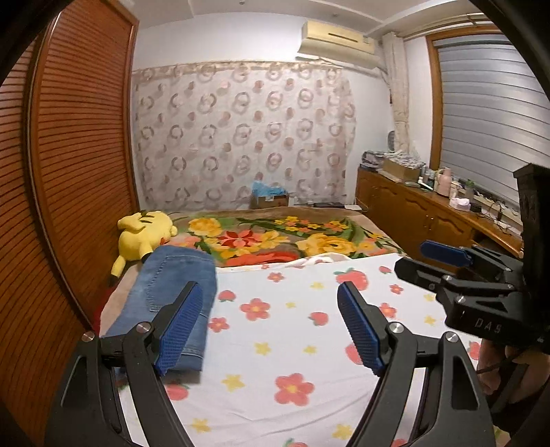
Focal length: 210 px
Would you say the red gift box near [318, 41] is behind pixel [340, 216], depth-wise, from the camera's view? I don't see the red gift box anywhere in the frame.
Where in the image do you see a cardboard box, and how far from the camera (in metres)? [270, 199], 1.886 metres
How far away from the viewer does pixel [358, 272] sit (metres)? Tell me briefly. Roughly 0.450 metres.
Work out how far the yellow plush toy is from the camera's viewpoint. Use metres. Tell me briefly. I'd estimate 0.835 metres.
Locate the blue jeans with one point. [172, 285]
Is there a white flower-print sheet in view? Yes
Find out if pixel [333, 270] is farther than 0.8 metres from the camera No
